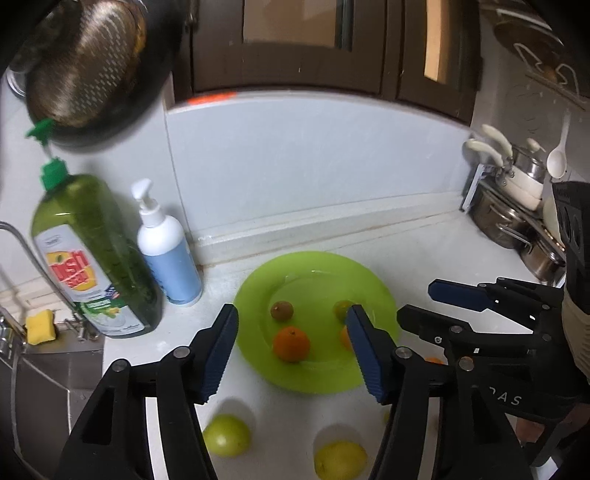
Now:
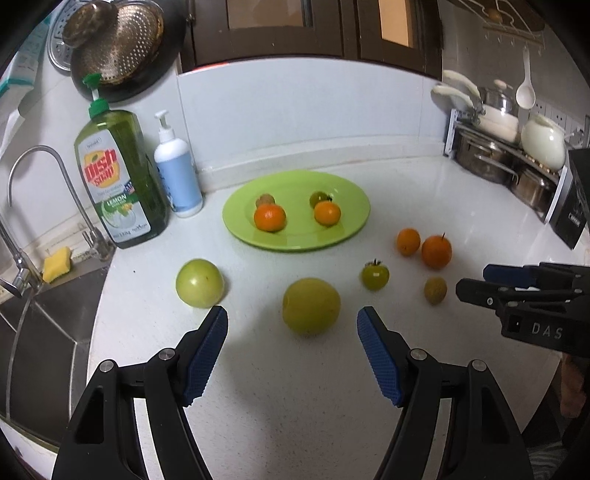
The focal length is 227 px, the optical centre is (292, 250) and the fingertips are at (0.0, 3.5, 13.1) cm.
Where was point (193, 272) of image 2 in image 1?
[220, 432]
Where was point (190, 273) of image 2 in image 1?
[217, 433]
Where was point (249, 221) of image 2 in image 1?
[263, 332]
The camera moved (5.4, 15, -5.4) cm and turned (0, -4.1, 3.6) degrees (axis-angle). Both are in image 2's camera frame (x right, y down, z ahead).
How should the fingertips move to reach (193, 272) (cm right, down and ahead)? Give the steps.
Match in image 1: (220, 432)
Lens distortion: too large to triangulate
Depth by eye ≈ 20.0 cm
Right of the camera ≈ -9.4 cm
Down from the camera ≈ 2.0 cm
Offset = (right, down, depth) - fingertips = (-9.4, 2.0, 20.0) - (0.0, 3.5, 13.1) = (-9.4, -1.5, 6.9) cm
Between the fingers? no
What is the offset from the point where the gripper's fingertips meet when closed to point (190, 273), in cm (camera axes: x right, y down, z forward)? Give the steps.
Match in image 1: (217, 433)
Lens distortion: too large to triangulate
Depth by eye ≈ 19.9 cm
Right of the camera ≈ -9.6 cm
Down from the camera ≈ 2.2 cm
Offset = (right, down, depth) - fingertips = (-9.6, 2.2, 19.9) - (0.0, 3.5, 13.1) = (-9.6, -1.3, 6.8) cm
Between the fingers? no
